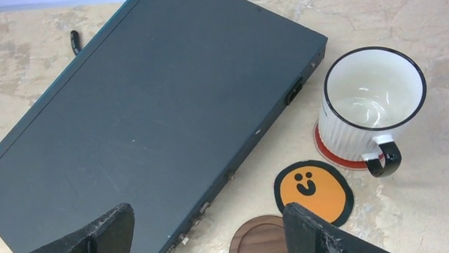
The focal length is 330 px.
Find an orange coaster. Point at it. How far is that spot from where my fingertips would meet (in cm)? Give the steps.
Where the fingertips would meet: pixel (208, 208), depth ~ 15.0 cm
Orange coaster: pixel (310, 184), depth ~ 38.4 cm
Ahead = object depth - fingertip depth = 38.4 - 15.0 = 23.4 cm
Right of the fingertips ~ 11.8 cm
Down from the fingertips ~ -0.4 cm
Straight-line distance = sqrt(ahead**2 + right**2 + down**2) = sqrt(23.4**2 + 11.8**2 + (-0.4)**2) = 26.2 cm
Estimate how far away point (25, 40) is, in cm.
57.0
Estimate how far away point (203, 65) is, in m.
0.416
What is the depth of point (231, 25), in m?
0.426
